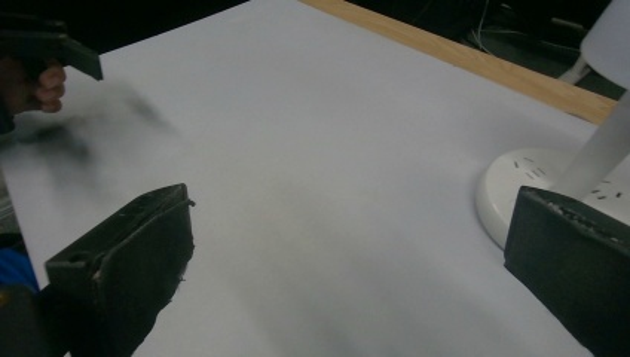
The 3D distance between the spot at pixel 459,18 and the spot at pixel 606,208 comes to 158 centimeters.
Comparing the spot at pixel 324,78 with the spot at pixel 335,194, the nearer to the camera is the spot at pixel 335,194.
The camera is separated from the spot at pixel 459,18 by 153 centimeters.
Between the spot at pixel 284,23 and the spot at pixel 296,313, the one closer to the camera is the spot at pixel 296,313.
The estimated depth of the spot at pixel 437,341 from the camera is 22 centimeters.
